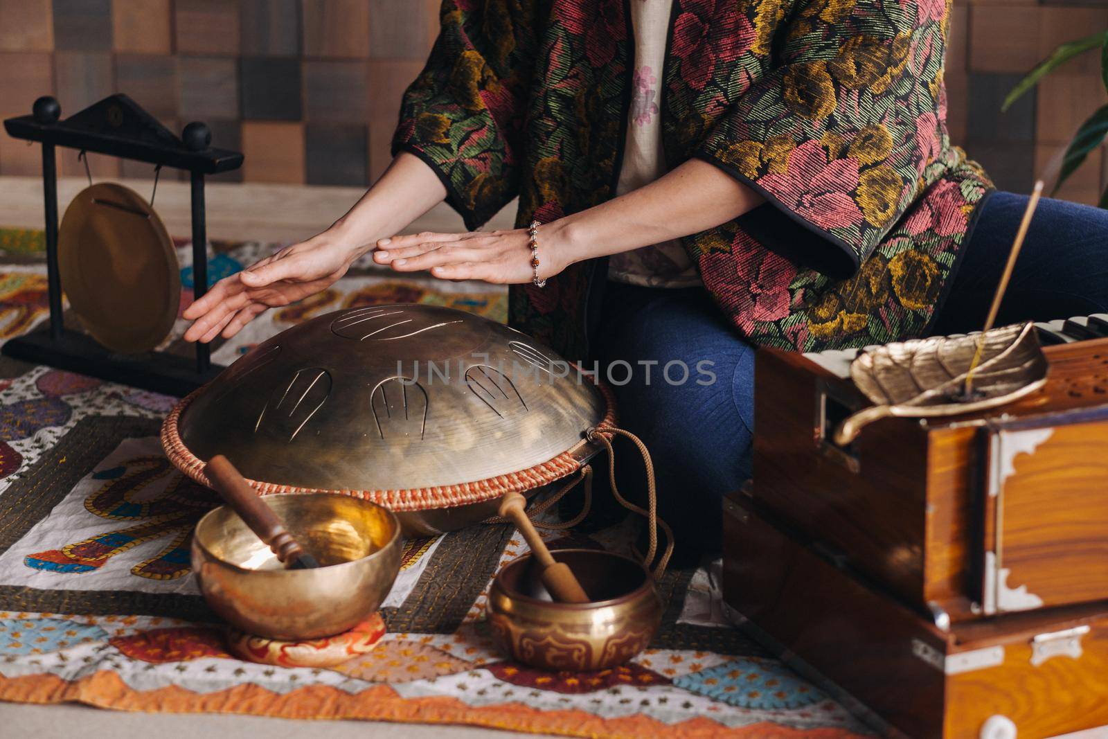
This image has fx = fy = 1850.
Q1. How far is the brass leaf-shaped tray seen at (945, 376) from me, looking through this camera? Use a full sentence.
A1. Seen from the camera, the brass leaf-shaped tray seen at (945, 376) lies at a depth of 1.5 m.

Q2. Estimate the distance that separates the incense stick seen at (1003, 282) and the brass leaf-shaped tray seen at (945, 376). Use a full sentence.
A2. distance from the incense stick seen at (1003, 282) to the brass leaf-shaped tray seen at (945, 376) is roughly 0.1 m

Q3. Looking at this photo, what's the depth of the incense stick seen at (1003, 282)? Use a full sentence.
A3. From where the picture was taken, the incense stick seen at (1003, 282) is about 1.5 m away.

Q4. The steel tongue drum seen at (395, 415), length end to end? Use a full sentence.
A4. The actual length of the steel tongue drum seen at (395, 415) is close to 0.4 m.

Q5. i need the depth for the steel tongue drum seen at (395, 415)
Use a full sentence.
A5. Relative to the camera, the steel tongue drum seen at (395, 415) sits at a depth of 1.8 m.

